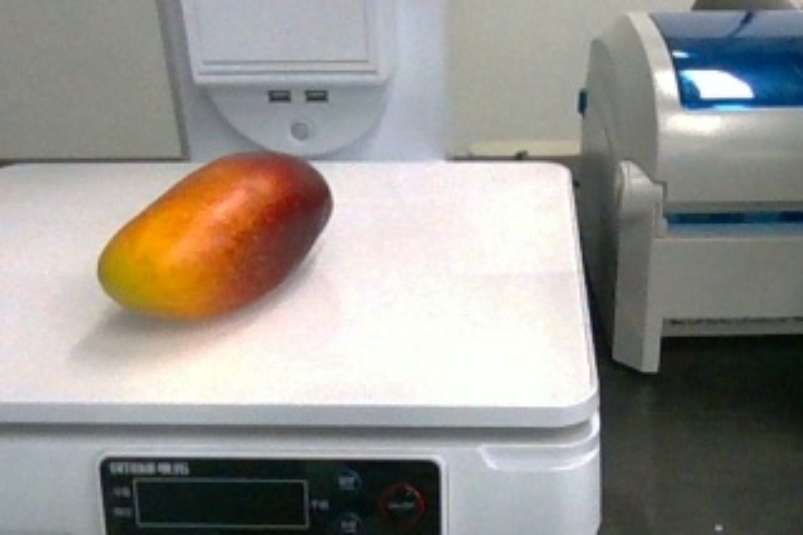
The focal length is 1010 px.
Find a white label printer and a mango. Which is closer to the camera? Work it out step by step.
White label printer: at (766, 149), depth ≈ 51.3 cm
Mango: at (232, 229), depth ≈ 42.0 cm
Comparison: 42.0 < 51.3
Answer: mango
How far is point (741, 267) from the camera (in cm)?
54.0
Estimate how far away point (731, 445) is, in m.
0.52
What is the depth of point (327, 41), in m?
0.62
